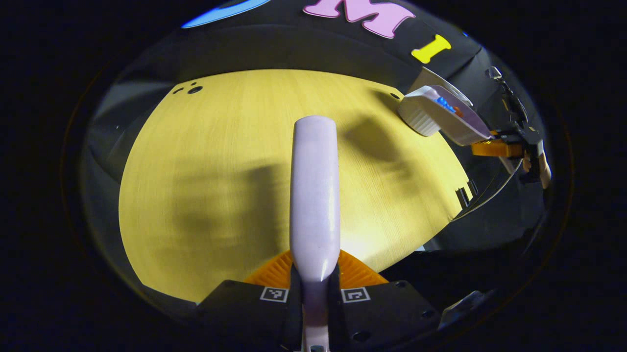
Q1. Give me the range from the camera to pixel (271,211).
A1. From the lens, pixel (271,211) is about 218 millimetres away.

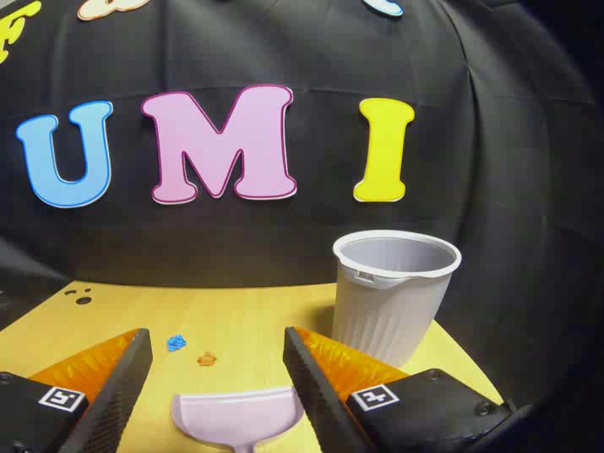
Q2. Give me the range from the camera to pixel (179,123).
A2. From the lens, pixel (179,123) is about 532 millimetres away.

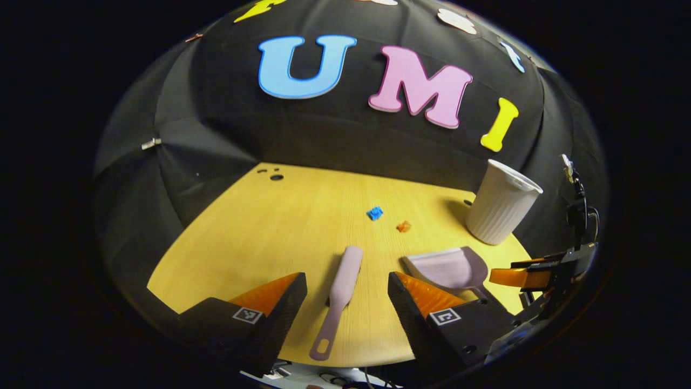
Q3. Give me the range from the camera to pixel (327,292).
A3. From the lens, pixel (327,292) is about 288 millimetres away.

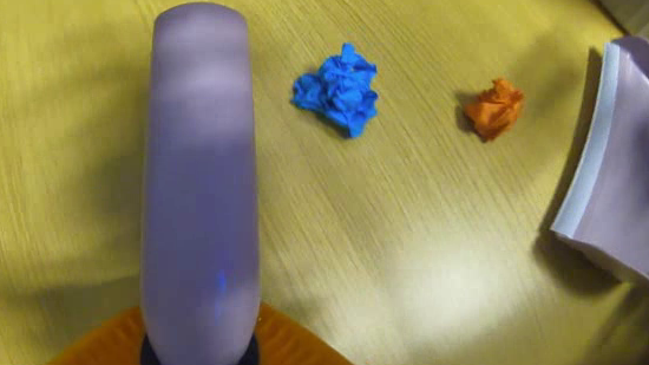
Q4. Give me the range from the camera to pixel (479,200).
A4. From the lens, pixel (479,200) is about 239 millimetres away.

